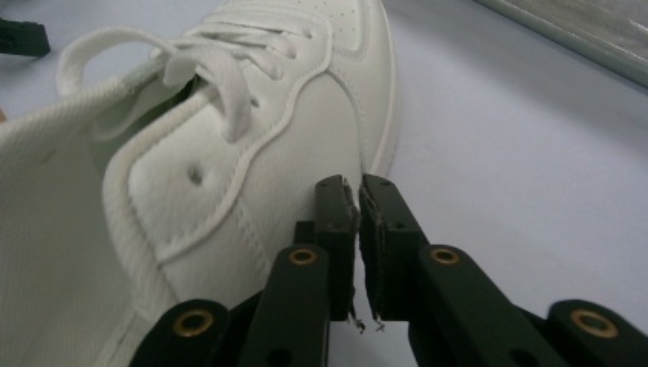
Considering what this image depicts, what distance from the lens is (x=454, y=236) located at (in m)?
0.156

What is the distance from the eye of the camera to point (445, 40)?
0.204 metres

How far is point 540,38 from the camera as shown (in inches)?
7.65

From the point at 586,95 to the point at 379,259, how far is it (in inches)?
6.80

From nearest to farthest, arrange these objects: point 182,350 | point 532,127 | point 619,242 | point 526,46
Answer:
point 182,350
point 619,242
point 532,127
point 526,46

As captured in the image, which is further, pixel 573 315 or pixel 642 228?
pixel 642 228

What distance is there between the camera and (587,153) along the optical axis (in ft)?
0.535

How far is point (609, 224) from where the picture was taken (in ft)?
0.489

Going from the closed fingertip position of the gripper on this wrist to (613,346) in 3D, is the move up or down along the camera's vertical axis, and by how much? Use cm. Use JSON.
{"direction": "down", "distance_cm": 1.8}

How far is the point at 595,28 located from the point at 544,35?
25mm

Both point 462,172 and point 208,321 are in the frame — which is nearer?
point 208,321

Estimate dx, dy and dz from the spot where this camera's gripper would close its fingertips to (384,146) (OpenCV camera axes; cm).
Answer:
(2.2, -2.5, 5.5)

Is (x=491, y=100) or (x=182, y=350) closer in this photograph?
(x=182, y=350)

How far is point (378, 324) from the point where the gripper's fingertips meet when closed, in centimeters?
6.6

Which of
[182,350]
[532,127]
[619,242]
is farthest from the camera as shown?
[532,127]

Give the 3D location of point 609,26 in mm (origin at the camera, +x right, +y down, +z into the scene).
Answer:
(162, -89, 188)

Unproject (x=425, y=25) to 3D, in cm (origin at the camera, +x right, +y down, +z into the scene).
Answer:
(6.5, -10.1, 21.1)

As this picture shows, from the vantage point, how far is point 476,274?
0.064 m

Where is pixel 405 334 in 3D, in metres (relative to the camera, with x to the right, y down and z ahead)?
(0.035, 0.065, 0.142)

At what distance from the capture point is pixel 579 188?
15.7 centimetres

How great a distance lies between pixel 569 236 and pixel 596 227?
0.043ft

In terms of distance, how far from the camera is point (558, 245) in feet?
0.486

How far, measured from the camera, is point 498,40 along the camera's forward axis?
198 millimetres

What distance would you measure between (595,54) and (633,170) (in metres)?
0.069

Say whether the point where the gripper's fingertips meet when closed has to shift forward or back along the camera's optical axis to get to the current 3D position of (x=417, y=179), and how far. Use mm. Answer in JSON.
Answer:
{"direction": "forward", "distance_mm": 57}

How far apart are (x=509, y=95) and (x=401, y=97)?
0.059 m

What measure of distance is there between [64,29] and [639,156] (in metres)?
0.385
